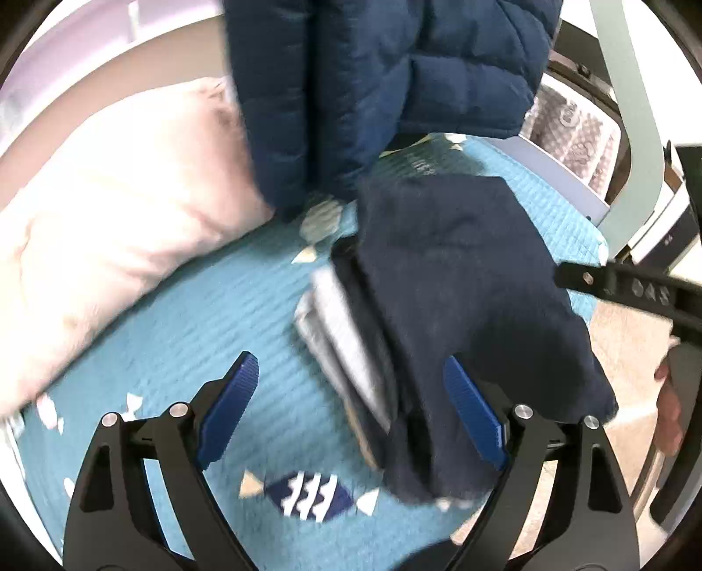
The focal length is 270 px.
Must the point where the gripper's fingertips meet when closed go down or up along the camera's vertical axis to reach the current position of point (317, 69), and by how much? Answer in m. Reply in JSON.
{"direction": "up", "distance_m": 0.227}

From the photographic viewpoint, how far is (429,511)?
24.1 cm

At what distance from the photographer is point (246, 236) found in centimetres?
43.3

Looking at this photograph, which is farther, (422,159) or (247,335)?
(422,159)

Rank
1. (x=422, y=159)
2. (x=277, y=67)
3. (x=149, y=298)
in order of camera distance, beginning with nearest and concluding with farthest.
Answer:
(x=277, y=67) < (x=149, y=298) < (x=422, y=159)

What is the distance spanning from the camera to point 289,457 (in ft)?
0.883

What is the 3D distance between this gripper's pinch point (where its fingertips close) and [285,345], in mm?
231

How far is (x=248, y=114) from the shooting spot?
8.12 inches

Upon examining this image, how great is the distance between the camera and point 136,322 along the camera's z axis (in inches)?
13.20

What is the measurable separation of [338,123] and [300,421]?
0.332 meters

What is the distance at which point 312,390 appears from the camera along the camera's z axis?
314 mm

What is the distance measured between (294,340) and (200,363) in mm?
138

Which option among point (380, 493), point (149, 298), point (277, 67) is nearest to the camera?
point (277, 67)

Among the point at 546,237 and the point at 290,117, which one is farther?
the point at 546,237

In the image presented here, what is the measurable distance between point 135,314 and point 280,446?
32.4 cm

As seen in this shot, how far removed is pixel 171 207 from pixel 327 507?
45.2 centimetres

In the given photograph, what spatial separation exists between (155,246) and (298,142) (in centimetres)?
26.7

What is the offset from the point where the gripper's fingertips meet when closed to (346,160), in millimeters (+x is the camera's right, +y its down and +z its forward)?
(-6, -172, 132)

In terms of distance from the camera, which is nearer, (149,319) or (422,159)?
(149,319)

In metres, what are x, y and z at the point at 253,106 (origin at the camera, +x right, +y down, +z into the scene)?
(-0.093, -0.172, 0.196)

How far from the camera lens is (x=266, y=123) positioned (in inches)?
8.33

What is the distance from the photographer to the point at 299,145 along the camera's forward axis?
240 millimetres

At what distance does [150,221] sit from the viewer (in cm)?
30.3

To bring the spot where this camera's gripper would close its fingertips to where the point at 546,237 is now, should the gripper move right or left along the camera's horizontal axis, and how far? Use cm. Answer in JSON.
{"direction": "right", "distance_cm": 40.8}

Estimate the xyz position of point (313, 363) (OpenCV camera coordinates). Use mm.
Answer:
(-49, 94, 331)

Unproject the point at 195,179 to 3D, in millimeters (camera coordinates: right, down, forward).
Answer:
(-227, -160, 318)

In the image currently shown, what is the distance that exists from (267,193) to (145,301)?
0.292 meters
